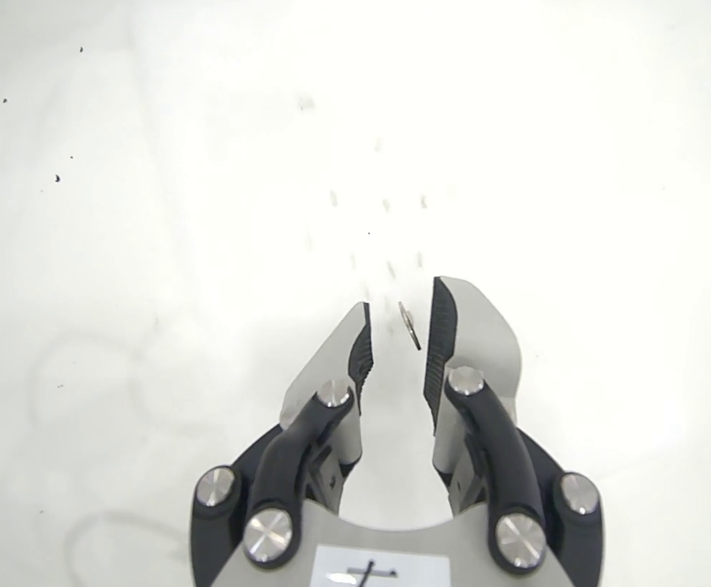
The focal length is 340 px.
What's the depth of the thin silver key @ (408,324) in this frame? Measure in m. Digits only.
0.15

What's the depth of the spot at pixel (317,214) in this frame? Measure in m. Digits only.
0.16

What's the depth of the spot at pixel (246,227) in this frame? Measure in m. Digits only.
0.16

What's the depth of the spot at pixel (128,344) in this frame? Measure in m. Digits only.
0.17

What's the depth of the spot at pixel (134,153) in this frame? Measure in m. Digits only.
0.18

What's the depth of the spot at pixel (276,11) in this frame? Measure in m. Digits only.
0.17

